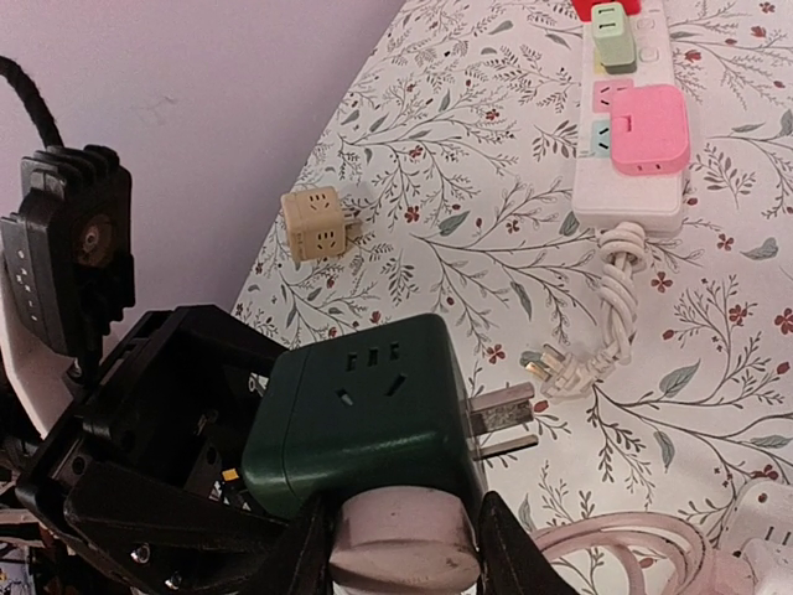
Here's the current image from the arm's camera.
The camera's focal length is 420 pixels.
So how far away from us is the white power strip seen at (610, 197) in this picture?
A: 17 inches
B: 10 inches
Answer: B
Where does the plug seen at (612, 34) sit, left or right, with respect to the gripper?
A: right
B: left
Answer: A
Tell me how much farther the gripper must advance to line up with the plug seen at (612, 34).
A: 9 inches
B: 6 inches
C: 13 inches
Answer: A
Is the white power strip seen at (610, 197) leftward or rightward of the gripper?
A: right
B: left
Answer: A
